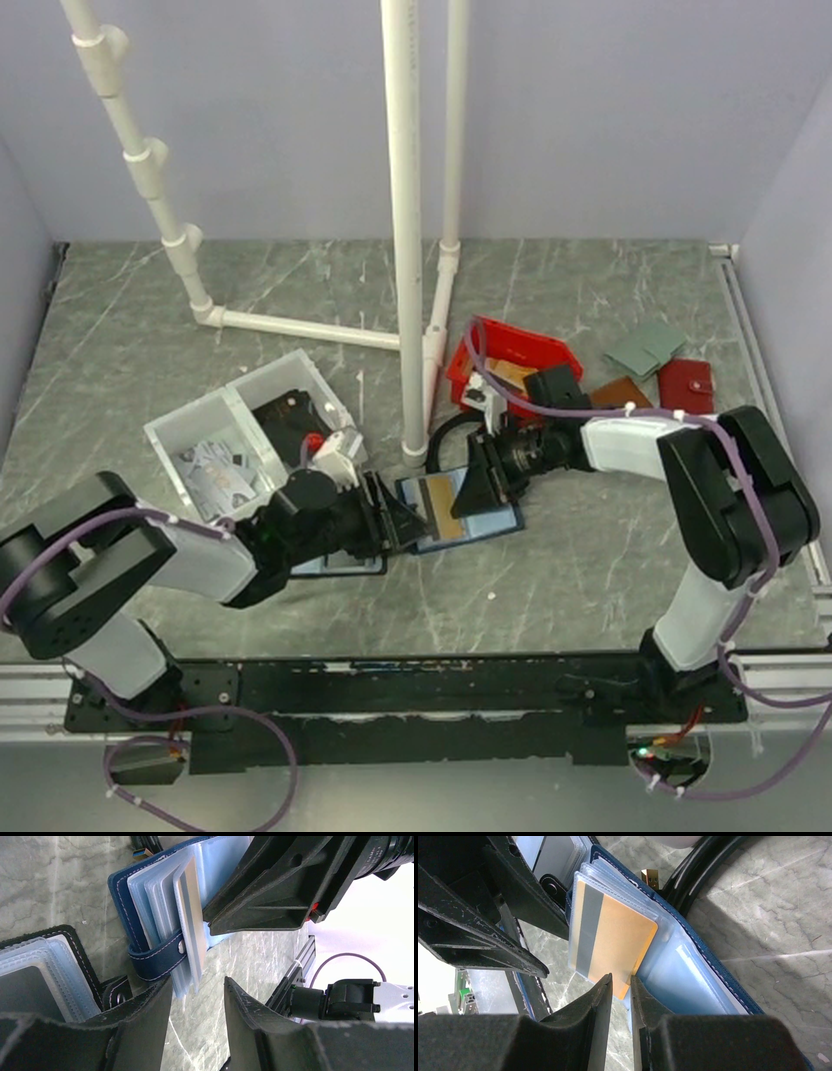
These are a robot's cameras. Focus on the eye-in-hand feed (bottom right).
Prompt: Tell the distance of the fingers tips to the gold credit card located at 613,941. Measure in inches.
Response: 1.2 inches

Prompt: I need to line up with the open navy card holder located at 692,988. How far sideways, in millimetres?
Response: 37 millimetres right

